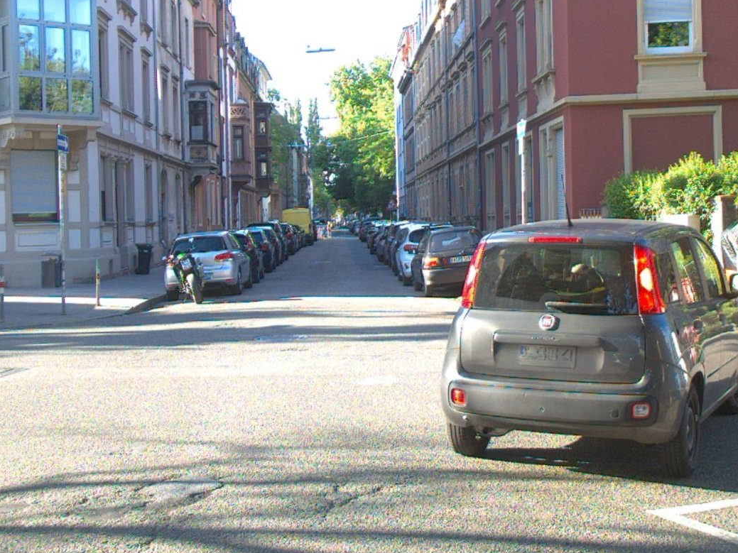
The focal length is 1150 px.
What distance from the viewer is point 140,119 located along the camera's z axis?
126 ft

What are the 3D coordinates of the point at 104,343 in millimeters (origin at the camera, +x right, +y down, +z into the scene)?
(-3504, 837, 15246)

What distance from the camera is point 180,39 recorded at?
4863cm

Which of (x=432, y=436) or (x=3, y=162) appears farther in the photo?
(x=3, y=162)

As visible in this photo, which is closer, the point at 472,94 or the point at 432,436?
the point at 432,436

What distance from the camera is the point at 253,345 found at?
14.1 m

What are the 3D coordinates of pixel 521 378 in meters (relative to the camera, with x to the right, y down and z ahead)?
(0.95, 0.60, 7.15)

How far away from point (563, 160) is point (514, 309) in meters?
21.9

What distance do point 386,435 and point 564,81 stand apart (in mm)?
20051

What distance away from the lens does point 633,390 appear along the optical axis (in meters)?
6.79

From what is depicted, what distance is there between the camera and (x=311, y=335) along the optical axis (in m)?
15.4

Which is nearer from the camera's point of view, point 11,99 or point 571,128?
point 571,128

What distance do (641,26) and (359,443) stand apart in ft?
66.2

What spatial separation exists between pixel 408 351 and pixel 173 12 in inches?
1457

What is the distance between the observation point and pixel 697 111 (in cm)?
2598

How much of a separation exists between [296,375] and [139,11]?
2967cm

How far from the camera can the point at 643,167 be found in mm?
26272

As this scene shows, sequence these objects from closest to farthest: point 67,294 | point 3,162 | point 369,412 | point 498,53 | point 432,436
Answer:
1. point 432,436
2. point 369,412
3. point 67,294
4. point 3,162
5. point 498,53

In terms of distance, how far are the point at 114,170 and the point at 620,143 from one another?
49.9 ft

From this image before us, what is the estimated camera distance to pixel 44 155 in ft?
97.3

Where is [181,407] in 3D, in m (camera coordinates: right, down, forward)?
(-1.58, 1.04, 9.72)

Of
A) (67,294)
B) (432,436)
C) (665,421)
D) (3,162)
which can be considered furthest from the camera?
(3,162)

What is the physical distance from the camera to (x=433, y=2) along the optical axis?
197 feet
